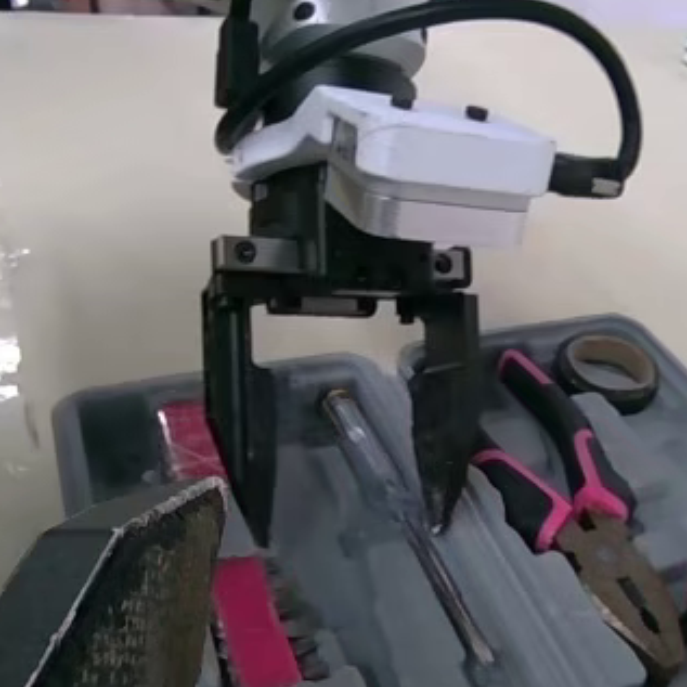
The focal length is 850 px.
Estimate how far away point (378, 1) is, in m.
0.232
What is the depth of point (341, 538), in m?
0.283
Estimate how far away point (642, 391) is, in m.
0.339
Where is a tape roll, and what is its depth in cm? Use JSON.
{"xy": [601, 365], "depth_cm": 35.5}
